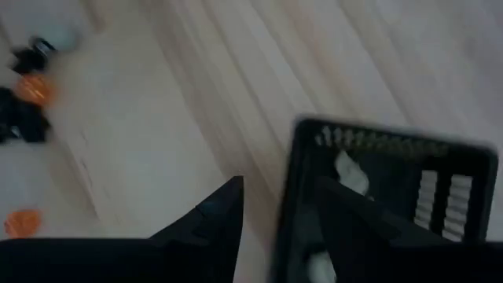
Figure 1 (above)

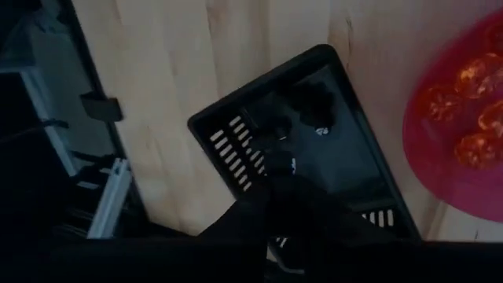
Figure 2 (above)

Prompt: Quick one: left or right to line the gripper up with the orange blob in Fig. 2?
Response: right

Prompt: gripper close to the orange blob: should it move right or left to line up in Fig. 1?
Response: left

